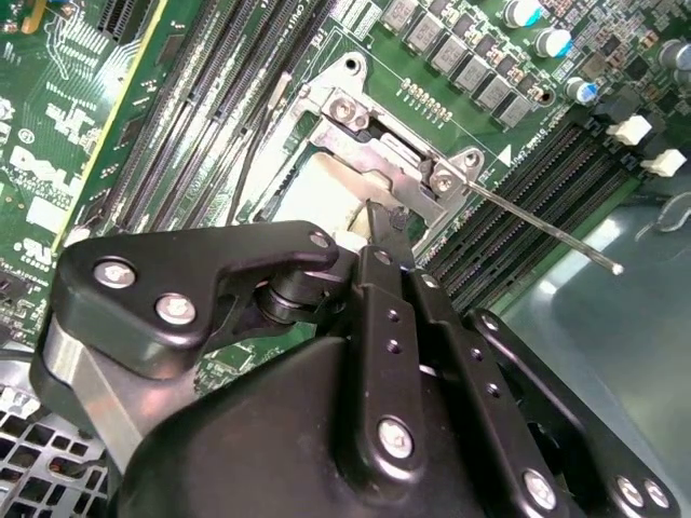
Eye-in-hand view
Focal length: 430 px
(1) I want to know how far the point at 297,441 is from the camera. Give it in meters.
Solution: About 0.064 m.
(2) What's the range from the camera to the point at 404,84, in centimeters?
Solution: About 14.7 cm.
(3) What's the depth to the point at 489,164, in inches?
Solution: About 6.4 in.
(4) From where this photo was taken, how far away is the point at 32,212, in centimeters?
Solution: About 16.8 cm.
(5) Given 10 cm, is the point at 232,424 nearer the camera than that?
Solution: Yep.
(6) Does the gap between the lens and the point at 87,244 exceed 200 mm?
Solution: Nope.
